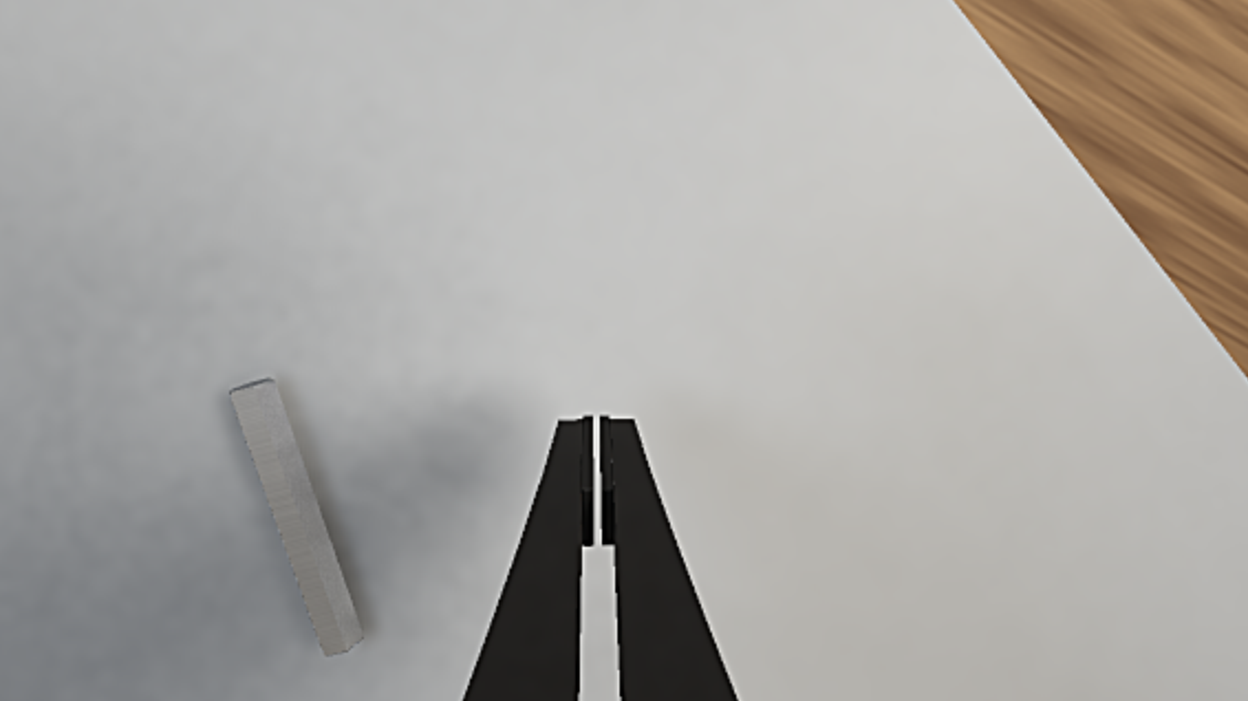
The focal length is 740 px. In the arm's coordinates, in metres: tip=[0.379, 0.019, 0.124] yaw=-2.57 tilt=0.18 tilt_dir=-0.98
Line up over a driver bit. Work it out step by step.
Driver bit: pixel (296, 514)
Spot straight below the gripper: (596, 392)
Gap right in the image: about -0.047 m
Gap up in the image: about -0.017 m
Image right, in the arm's axes = (cos(yaw), sin(yaw)) = (cos(-2.57), sin(-2.57)) = (-0.841, -0.541)
Image up, in the arm's axes = (-sin(yaw), cos(yaw)) = (0.541, -0.841)
Move = gap right * image right + gap up * image up = -0.047 * (-0.841, -0.541) + (-0.017) * (0.541, -0.841) = (0.030, 0.040) m
New position = tip + move = (0.379, 0.019) + (0.030, 0.040) = (0.409, 0.059) m
Length of the move = sqrt(0.030^2 + 0.040^2) = 0.050 m
Lined up before the move (within 0.02 m)? 0.050 >= 0.02, so no
